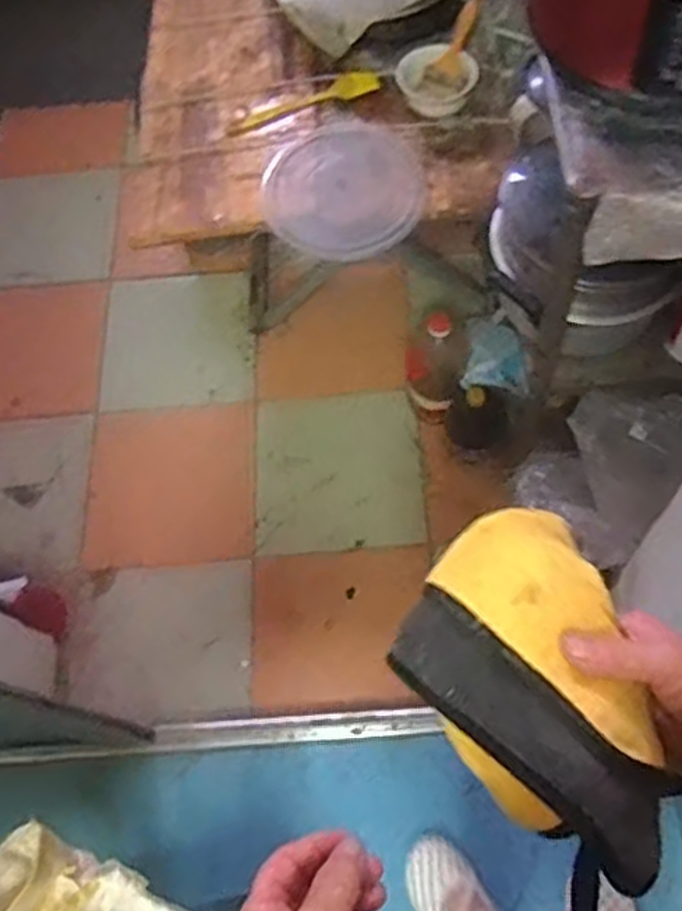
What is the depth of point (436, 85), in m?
1.28
